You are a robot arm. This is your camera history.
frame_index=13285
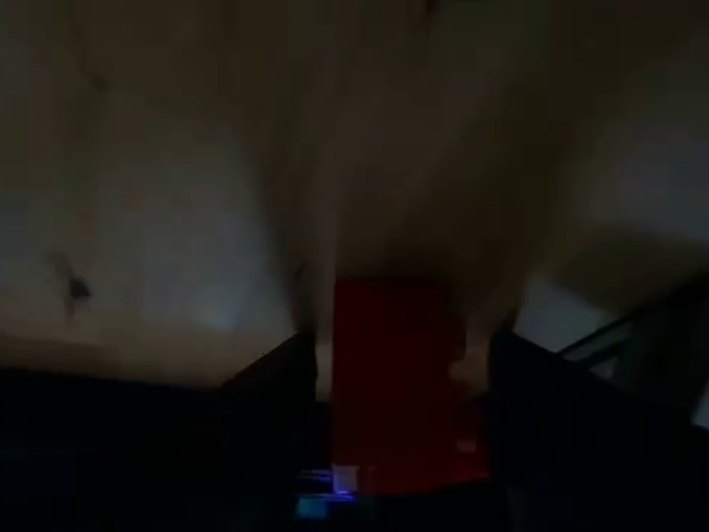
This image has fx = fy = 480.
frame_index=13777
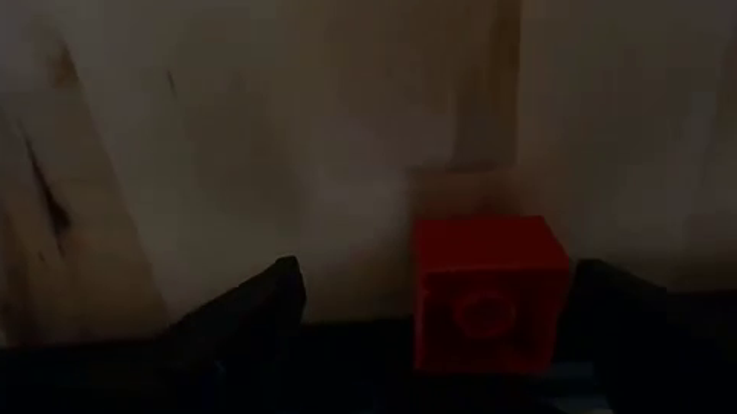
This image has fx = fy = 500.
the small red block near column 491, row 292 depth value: 0.106 m
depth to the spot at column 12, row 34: 0.104 m
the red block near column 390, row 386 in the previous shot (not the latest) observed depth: 0.079 m
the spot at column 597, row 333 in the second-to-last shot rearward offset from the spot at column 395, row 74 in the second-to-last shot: 0.052 m
